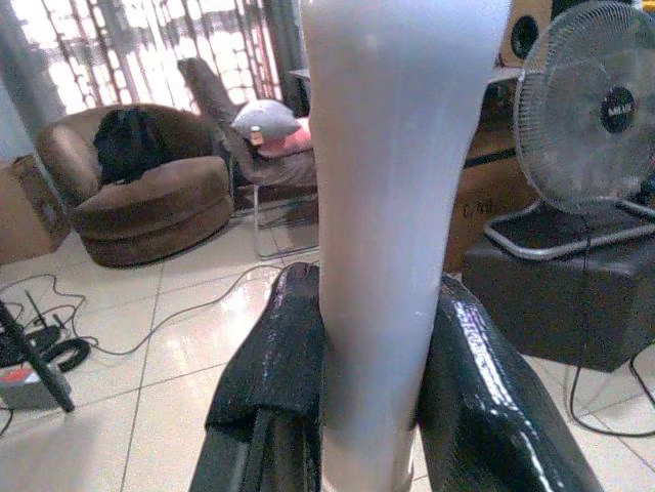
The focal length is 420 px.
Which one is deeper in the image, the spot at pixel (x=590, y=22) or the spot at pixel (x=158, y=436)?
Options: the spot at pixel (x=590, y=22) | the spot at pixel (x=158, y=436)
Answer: the spot at pixel (x=158, y=436)
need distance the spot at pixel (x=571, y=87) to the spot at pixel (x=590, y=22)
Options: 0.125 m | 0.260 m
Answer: 0.125 m
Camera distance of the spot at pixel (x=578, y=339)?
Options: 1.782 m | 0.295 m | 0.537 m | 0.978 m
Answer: 0.978 m
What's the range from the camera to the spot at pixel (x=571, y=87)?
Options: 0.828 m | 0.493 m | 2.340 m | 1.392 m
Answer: 0.828 m
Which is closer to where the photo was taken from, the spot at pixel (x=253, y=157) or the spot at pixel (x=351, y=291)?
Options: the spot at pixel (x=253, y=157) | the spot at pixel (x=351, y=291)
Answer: the spot at pixel (x=351, y=291)
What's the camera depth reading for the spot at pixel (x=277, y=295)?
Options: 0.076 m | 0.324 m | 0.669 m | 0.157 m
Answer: 0.076 m
